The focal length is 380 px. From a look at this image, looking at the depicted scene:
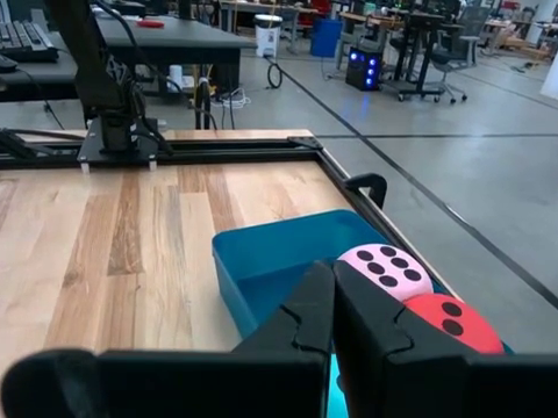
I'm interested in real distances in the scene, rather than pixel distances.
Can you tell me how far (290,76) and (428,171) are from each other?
2792 mm

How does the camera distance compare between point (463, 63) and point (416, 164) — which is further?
point (463, 63)

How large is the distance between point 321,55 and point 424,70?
188.5 cm

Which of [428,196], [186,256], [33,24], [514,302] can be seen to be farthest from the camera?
[428,196]

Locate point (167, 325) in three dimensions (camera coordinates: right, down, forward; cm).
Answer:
(-11.1, 11.7, 38.1)

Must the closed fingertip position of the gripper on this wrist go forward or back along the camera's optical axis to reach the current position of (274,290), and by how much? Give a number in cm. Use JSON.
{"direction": "forward", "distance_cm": 32.6}

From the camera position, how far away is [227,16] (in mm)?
5255

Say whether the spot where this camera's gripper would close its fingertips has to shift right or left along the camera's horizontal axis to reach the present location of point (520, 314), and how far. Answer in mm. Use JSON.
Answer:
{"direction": "right", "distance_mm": 1049}

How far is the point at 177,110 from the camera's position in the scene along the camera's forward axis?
3.259 metres

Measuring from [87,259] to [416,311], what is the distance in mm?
373

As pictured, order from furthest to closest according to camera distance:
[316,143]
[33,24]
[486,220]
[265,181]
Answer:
[486,220] > [33,24] > [316,143] > [265,181]

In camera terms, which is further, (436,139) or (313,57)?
(313,57)

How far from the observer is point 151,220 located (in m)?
0.536

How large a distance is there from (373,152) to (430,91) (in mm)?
2093

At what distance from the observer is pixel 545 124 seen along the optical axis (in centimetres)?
418.6

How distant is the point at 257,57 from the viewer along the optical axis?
5.549 metres

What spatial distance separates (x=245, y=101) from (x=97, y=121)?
320.2 centimetres

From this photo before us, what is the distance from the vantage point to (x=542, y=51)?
527.3 centimetres

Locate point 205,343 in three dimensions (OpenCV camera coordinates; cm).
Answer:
(-7.1, 13.0, 36.7)

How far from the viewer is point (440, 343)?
0.195 feet

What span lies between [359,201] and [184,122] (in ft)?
8.684

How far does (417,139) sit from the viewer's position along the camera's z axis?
336.7 centimetres

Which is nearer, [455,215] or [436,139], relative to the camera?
[455,215]

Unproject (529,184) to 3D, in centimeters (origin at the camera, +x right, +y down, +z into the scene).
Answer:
(190.7, -19.1, 277.8)

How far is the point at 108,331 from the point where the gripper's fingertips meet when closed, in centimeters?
33.3

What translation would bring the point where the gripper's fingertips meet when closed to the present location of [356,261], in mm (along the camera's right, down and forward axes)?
(60, 32, 252)

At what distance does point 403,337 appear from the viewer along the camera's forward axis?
6.2cm
